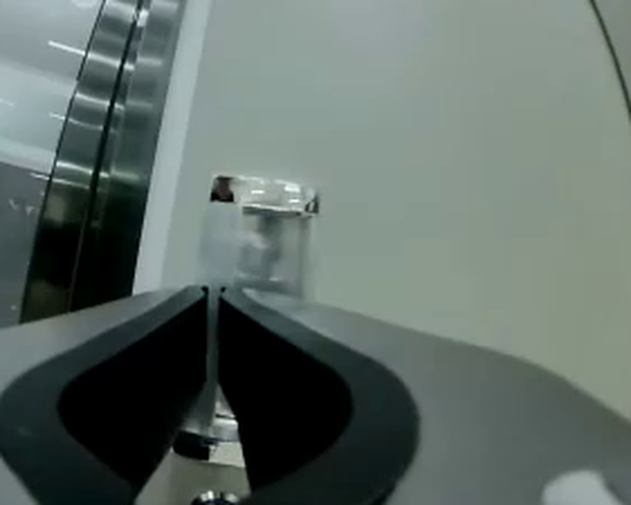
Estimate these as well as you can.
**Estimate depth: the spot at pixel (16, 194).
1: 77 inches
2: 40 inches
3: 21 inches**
3

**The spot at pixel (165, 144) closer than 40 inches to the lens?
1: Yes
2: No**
1

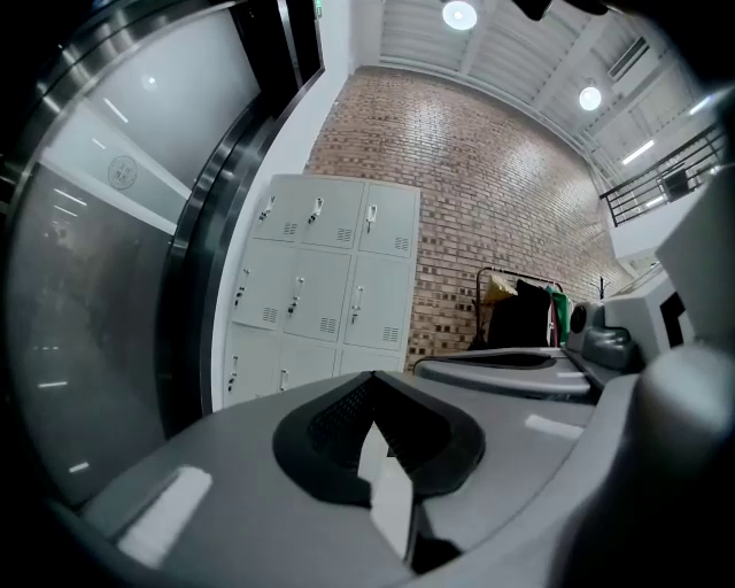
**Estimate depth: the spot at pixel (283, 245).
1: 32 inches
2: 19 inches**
1

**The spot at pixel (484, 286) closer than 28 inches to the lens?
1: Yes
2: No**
2

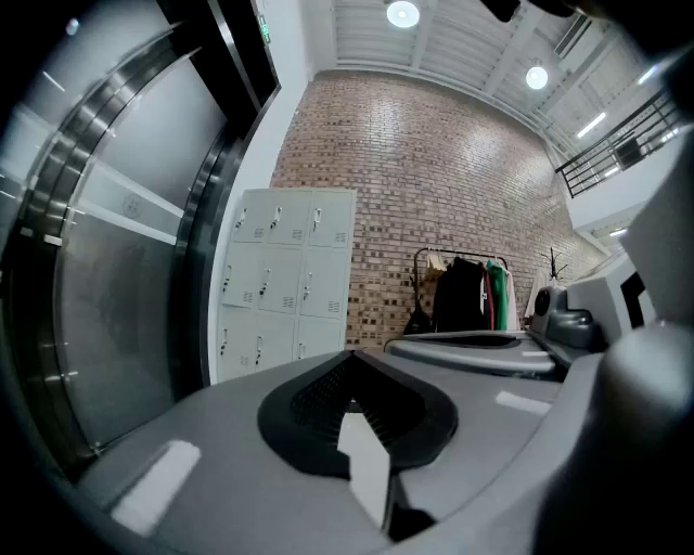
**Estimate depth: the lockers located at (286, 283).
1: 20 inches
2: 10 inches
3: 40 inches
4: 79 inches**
3

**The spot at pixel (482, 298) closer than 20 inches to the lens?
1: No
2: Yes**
1

